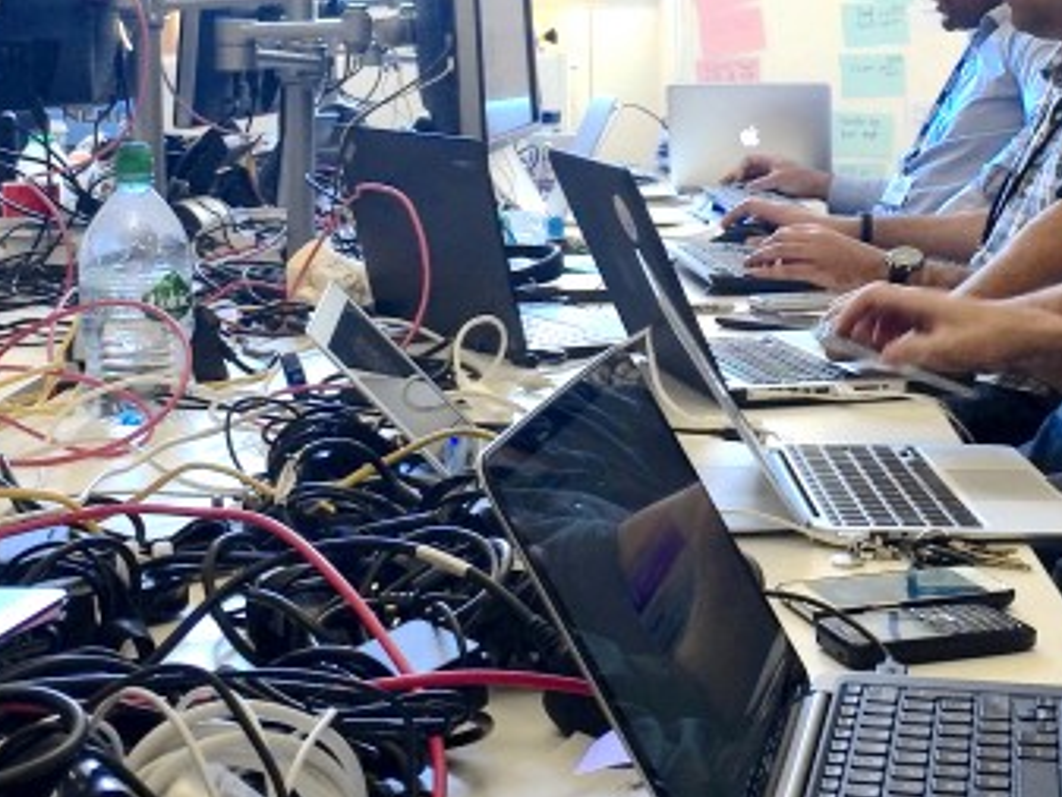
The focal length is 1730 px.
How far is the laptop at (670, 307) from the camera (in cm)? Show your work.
Edges: (552, 152), (866, 400)
Actual size ~ 37.3 cm
Apparent size = sqrt((866 - 552)**2 + (400 - 152)**2) = 400 px
Depth = focal length * actual size / apparent size = 1730 * 37.3 / 400 = 161.3 cm
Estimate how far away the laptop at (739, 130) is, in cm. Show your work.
Edges: (667, 137), (832, 135)
Actual size ~ 35.8 cm
Apparent size = sqrt((832 - 667)**2 + (137 - 135)**2) = 165 px
Depth = focal length * actual size / apparent size = 1730 * 35.8 / 165 = 375.4 cm
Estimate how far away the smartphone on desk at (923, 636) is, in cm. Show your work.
Edges: (816, 643), (1033, 628)
Actual size ~ 13.0 cm
Apparent size = sqrt((1033 - 816)**2 + (643 - 628)**2) = 218 px
Depth = focal length * actual size / apparent size = 1730 * 13.0 / 218 = 103.2 cm
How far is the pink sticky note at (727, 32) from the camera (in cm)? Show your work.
Edges: (697, 31), (765, 29)
Actual size ~ 15.6 cm
Apparent size = sqrt((765 - 697)**2 + (31 - 29)**2) = 68 px
Depth = focal length * actual size / apparent size = 1730 * 15.6 / 68 = 396.9 cm
